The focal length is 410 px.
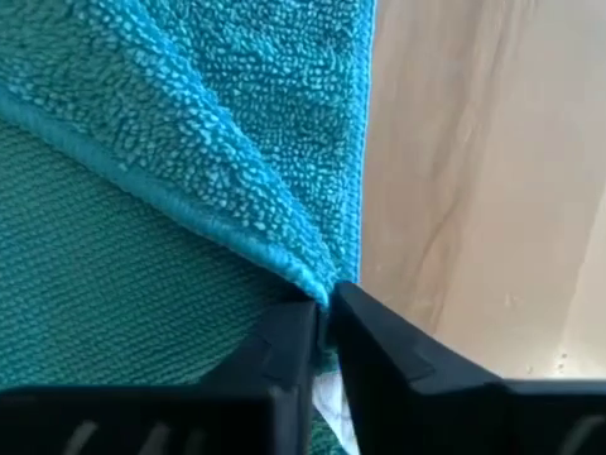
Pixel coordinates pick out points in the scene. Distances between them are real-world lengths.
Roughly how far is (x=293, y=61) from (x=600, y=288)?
12.2 centimetres

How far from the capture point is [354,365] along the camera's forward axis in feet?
0.28

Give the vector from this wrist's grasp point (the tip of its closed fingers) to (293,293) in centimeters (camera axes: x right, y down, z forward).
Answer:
(-0.8, -0.4, -1.5)

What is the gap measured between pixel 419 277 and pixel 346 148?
43 millimetres

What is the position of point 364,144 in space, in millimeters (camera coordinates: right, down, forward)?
(16, -22, 108)

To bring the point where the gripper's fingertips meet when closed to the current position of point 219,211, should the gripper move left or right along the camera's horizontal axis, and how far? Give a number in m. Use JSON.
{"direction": "left", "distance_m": 0.025}

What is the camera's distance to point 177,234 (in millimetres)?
95

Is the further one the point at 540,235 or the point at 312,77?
the point at 540,235

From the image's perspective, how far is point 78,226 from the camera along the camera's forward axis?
9.0 centimetres

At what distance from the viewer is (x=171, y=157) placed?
3.55 inches

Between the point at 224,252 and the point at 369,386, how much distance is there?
0.04 m

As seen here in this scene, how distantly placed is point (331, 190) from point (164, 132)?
0.138ft

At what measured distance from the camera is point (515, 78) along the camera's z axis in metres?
0.12

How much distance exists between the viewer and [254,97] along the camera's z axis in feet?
0.33

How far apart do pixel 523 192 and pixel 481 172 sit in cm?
1.6

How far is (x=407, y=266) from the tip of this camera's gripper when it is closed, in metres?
0.03

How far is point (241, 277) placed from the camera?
0.323 ft

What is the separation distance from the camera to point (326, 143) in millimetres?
103

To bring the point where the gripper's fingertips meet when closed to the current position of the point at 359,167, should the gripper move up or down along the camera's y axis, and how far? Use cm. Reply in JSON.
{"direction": "up", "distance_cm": 3.4}

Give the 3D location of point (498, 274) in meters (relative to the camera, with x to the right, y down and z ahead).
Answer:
(0.059, 0.014, 0.125)

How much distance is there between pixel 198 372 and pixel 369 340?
4.5 cm

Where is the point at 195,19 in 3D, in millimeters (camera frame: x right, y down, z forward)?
(-26, -49, 95)

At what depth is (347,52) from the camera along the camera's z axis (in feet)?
0.34

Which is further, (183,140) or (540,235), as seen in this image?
(540,235)

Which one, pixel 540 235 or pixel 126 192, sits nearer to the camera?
pixel 126 192
